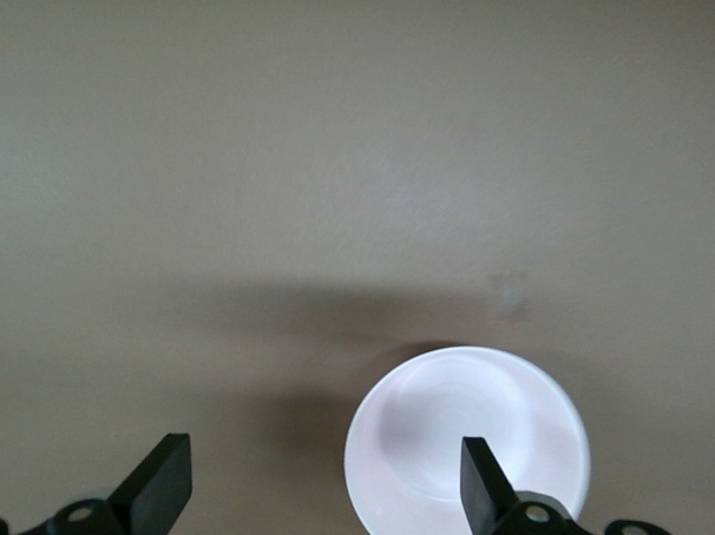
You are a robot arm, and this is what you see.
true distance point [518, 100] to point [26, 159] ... 29.8 cm
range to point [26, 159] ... 27.9 cm
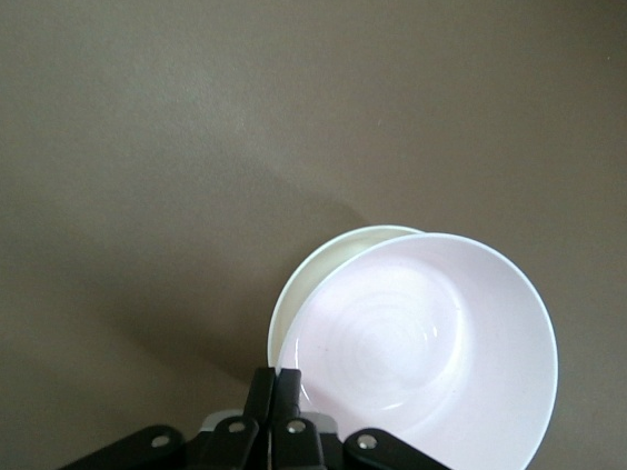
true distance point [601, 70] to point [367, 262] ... 22.0 cm
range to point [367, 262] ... 20.2 cm
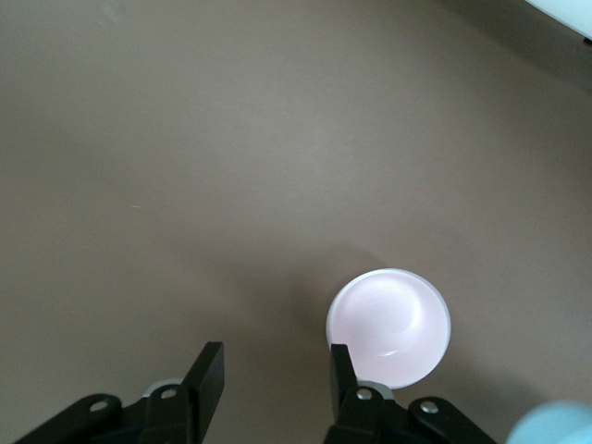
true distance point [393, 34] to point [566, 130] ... 21.4 cm
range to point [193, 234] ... 41.0 cm
